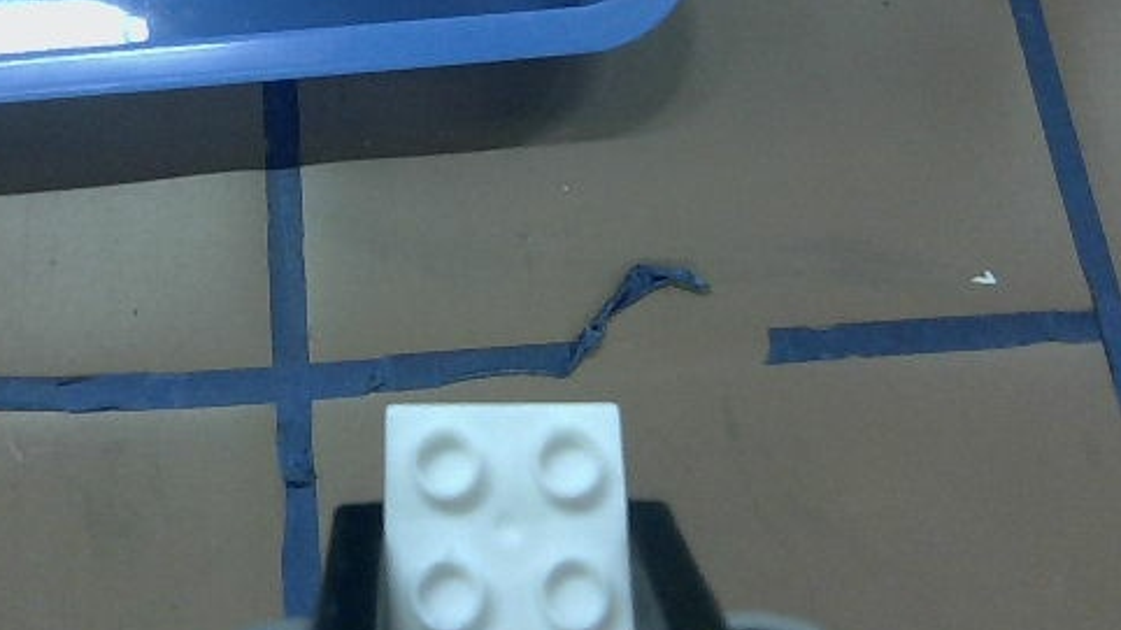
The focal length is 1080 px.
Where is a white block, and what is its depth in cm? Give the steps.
Pixel: (505, 496)
Endpoints: (387, 533), (626, 529)
Apparent size = sqrt((626 - 387)^2 + (533 - 529)^2) = 239 px
Real size: about 3.1 cm
Distance from the camera = focal length * real size / apparent size = 1080 * 3.1 / 239 = 14.0 cm
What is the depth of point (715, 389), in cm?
30.3
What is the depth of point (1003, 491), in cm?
29.9
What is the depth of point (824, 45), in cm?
33.8
